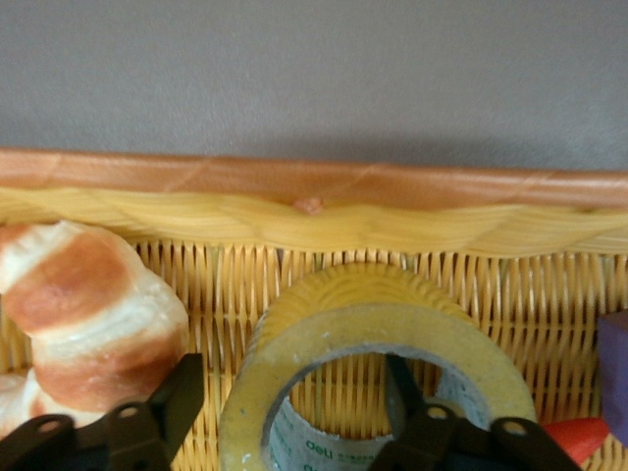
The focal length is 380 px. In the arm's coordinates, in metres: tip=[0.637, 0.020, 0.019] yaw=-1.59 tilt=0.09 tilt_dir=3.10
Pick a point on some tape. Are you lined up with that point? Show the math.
Tape: pixel (347, 309)
Where the gripper would land: (295, 364)
Gap right in the picture ≈ 0.021 m
Gap up in the picture ≈ 0.047 m
Picture right, in the arm's axes = (cos(yaw), sin(yaw)) = (cos(-1.59), sin(-1.59)) = (-0.019, -1.000)
Picture up, in the arm's axes = (-sin(yaw), cos(yaw)) = (1.000, -0.019)
Move = gap right * picture right + gap up * picture up = 0.021 * (-0.019, -1.000) + 0.047 * (1.000, -0.019) = (0.047, -0.022) m
Target = tip + move = (0.637, 0.020) + (0.047, -0.022) = (0.684, -0.002) m
Length of the move = sqrt(0.047^2 + (-0.022)^2) = 0.052 m
Lined up (within 0.02 m)? 0.052 >= 0.02, so no
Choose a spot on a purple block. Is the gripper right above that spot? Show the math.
Purple block: pixel (613, 324)
Where the gripper would land: (295, 364)
Gap right in the picture ≈ 0.139 m
Gap up in the picture ≈ 0.023 m
Picture right, in the arm's axes = (cos(yaw), sin(yaw)) = (cos(-1.59), sin(-1.59)) = (-0.019, -1.000)
Picture up, in the arm's axes = (-sin(yaw), cos(yaw)) = (1.000, -0.019)
Move = gap right * picture right + gap up * picture up = 0.139 * (-0.019, -1.000) + 0.023 * (1.000, -0.019) = (0.020, -0.139) m
Target = tip + move = (0.637, 0.020) + (0.020, -0.139) = (0.657, -0.119) m
Length of the move = sqrt(0.020^2 + (-0.139)^2) = 0.140 m
Lined up (within 0.02 m)? 0.140 >= 0.02, so no
